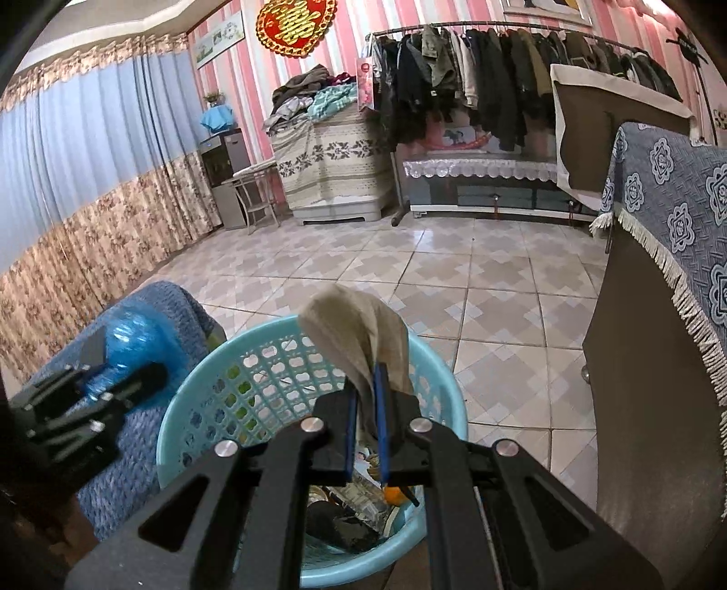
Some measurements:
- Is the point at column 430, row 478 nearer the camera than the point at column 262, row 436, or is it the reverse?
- the point at column 430, row 478
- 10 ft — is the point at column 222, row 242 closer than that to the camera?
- yep
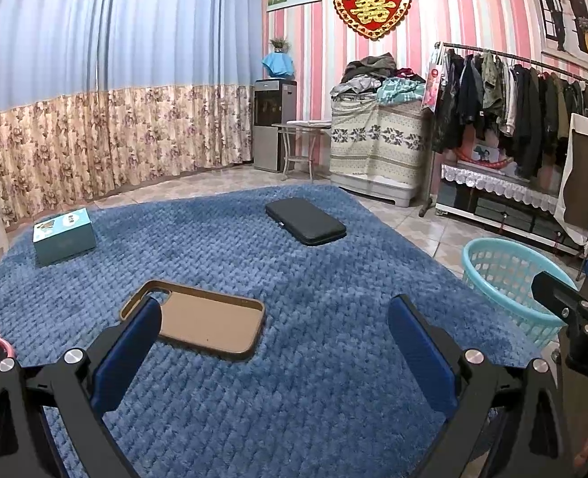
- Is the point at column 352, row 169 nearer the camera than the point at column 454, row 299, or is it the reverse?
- the point at column 454, row 299
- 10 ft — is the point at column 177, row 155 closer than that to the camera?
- yep
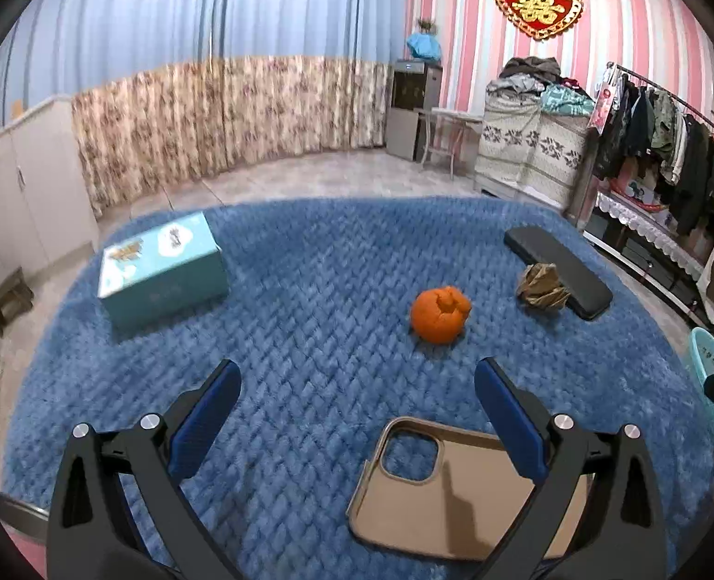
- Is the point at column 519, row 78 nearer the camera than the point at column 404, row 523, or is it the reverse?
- the point at column 404, row 523
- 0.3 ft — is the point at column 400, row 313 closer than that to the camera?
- nope
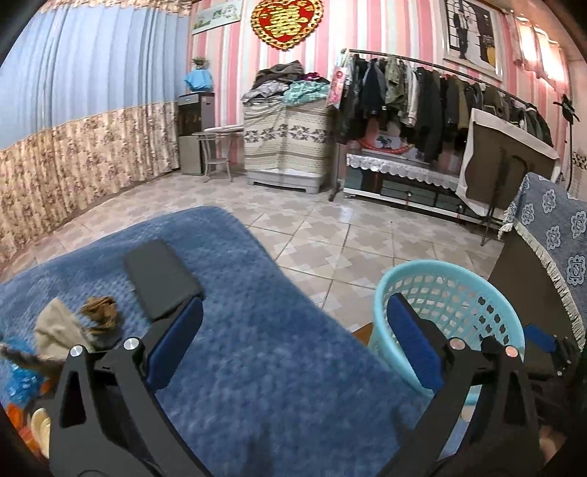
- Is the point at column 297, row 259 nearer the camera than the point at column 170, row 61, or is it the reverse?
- the point at column 297, row 259
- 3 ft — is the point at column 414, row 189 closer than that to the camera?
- nope
